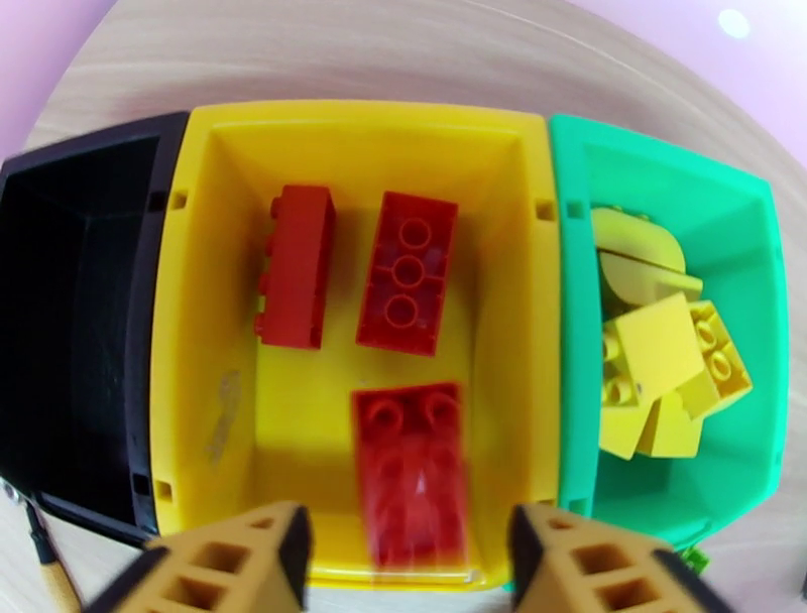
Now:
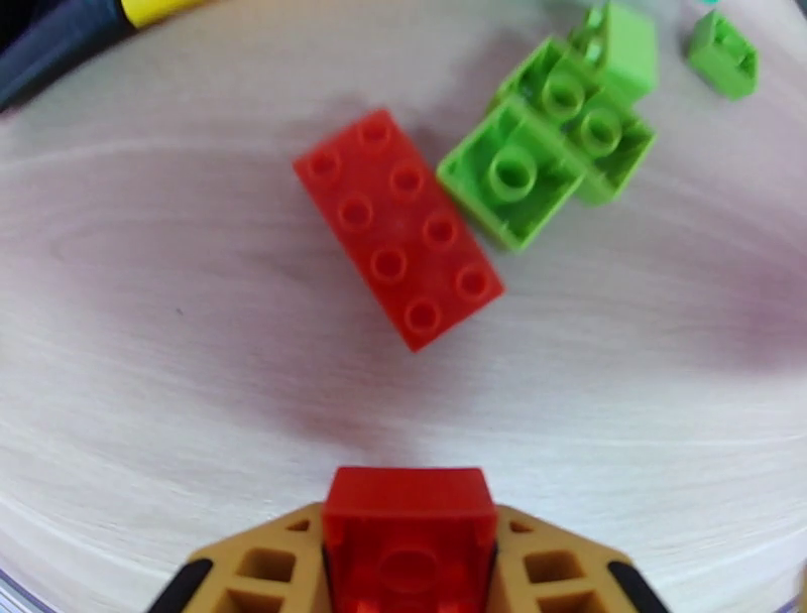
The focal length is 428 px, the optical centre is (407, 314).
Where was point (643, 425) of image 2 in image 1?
out of view
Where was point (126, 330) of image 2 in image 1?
out of view
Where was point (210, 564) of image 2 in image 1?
on the gripper
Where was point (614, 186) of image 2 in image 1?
out of view
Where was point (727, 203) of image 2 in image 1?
out of view
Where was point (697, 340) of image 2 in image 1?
out of view
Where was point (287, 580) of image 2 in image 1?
on the gripper
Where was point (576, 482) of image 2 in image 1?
out of view
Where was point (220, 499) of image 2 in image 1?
out of view
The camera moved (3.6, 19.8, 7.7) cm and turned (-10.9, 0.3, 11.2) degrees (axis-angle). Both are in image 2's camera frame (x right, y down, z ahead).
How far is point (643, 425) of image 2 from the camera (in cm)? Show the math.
Match in image 1: out of view, so can't triangulate
Depth by eye ≈ 14.2 cm
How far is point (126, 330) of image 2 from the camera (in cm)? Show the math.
Match in image 1: out of view, so can't triangulate
Depth by eye ≈ 12.8 cm
